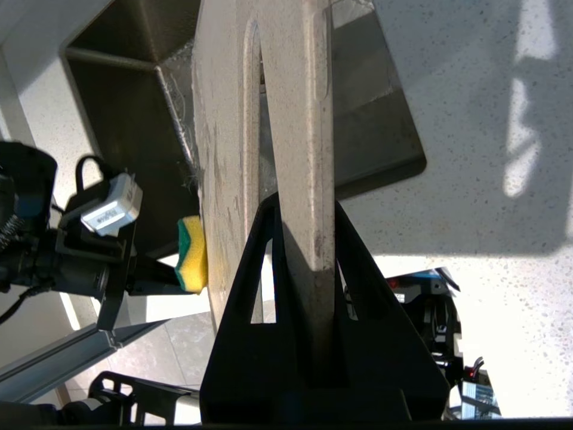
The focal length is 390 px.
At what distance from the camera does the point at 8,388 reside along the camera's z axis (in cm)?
64.8

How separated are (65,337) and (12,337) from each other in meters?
0.098

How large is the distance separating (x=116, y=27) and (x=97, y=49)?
76 millimetres

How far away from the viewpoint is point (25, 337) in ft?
2.176

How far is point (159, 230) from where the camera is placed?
73.6 centimetres

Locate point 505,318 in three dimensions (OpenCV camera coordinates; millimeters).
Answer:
(222, 105, 403)

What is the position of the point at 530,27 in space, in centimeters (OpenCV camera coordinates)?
(21.9, -16.9, 35.9)

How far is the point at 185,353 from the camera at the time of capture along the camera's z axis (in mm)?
2132

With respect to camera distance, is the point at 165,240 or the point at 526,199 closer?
the point at 526,199

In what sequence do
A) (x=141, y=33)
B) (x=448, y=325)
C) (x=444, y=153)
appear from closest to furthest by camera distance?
(x=444, y=153), (x=141, y=33), (x=448, y=325)

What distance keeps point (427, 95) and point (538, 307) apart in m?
0.237

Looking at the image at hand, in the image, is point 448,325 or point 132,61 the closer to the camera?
point 132,61

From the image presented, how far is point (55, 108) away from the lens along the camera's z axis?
68.5cm

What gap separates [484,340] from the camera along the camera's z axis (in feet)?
1.357

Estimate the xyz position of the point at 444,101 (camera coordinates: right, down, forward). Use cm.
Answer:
(16.1, -11.6, 40.4)

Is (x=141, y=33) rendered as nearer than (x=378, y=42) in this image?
No

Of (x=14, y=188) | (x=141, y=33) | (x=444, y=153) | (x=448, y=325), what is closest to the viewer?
(x=14, y=188)

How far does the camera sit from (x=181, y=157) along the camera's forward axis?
32.55 inches

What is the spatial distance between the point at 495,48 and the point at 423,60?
0.065 meters

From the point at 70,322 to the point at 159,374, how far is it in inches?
66.86

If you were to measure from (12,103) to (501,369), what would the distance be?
35.66 inches

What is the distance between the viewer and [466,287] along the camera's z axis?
1.369 feet

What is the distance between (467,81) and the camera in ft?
1.286
